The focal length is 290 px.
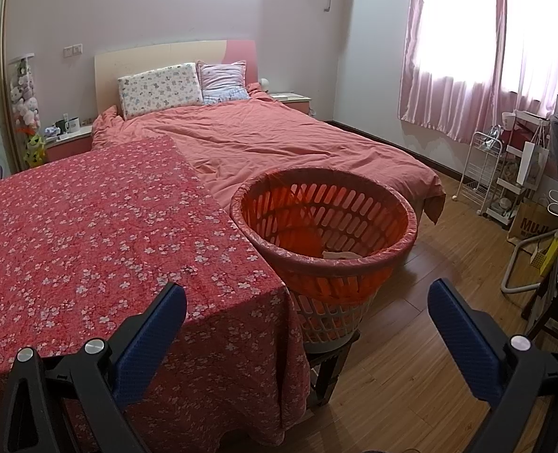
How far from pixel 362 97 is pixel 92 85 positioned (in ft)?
8.671

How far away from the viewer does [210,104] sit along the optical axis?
6.872ft

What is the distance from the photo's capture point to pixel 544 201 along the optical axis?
1220mm

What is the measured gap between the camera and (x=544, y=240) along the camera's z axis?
1222mm

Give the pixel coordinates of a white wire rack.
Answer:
[489, 172]

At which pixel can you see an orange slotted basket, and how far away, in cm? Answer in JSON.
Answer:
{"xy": [328, 224], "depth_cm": 56.3}

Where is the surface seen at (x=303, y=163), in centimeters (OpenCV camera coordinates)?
(9.9, -25.5, 116.9)

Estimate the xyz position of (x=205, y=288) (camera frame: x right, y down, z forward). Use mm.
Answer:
(-69, 59, 265)

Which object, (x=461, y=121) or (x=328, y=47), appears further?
(x=328, y=47)

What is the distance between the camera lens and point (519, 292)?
1.021 metres

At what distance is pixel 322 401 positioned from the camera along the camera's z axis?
0.757 metres

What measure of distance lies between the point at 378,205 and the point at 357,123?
2822 mm

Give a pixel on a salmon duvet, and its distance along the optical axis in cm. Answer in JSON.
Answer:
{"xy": [281, 144], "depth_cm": 137.0}

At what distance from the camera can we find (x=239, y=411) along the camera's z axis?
1.187 ft

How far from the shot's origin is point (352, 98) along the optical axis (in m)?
2.939

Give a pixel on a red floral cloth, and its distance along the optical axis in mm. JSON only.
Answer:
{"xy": [73, 233], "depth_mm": 322}

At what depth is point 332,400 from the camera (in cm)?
80.0

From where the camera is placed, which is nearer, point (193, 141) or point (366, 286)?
point (366, 286)

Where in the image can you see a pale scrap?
(340, 255)

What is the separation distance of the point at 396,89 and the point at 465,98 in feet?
2.608

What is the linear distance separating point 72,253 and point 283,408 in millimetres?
368

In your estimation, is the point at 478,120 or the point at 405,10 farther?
the point at 405,10
